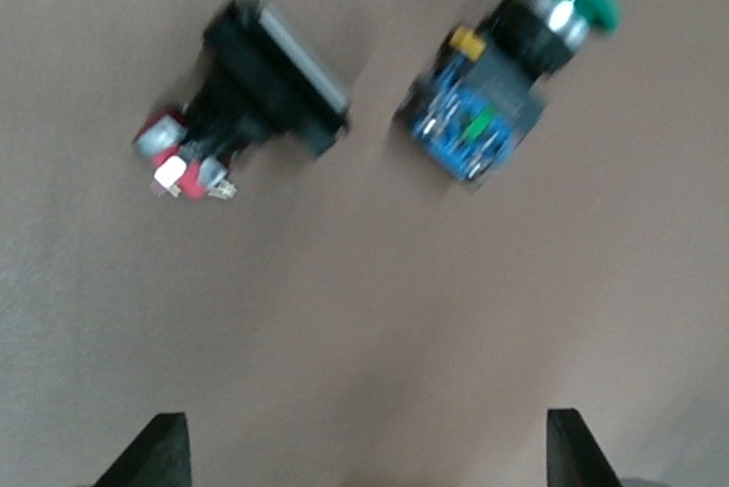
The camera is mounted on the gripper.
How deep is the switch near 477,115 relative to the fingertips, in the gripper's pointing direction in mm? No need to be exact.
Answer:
The approach depth from the fingertips to the switch near 477,115 is about 47 millimetres.
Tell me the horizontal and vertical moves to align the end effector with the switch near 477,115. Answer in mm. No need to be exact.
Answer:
The lateral and vertical move bringing the gripper in line with the switch near 477,115 is 34 millimetres to the right and 82 millimetres up.
